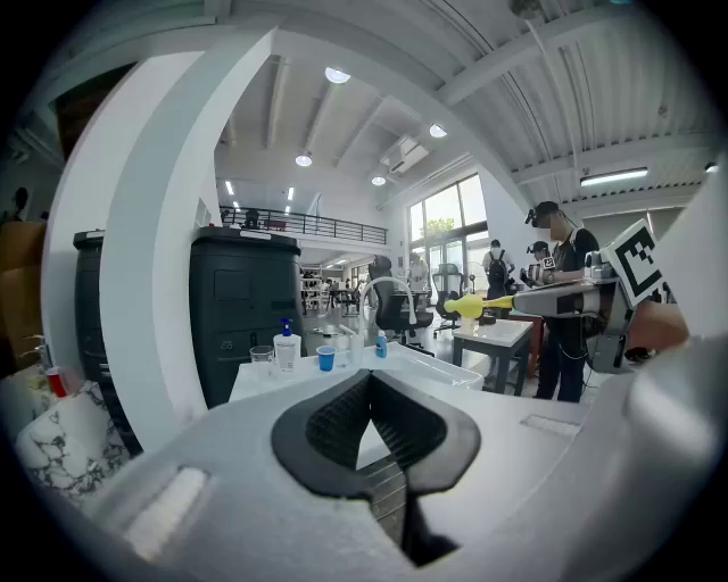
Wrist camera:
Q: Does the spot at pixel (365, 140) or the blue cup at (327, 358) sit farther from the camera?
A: spot at pixel (365, 140)
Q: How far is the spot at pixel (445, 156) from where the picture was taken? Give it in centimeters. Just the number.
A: 406.1
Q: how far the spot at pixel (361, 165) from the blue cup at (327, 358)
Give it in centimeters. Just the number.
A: 669.9
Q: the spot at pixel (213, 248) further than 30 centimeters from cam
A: yes
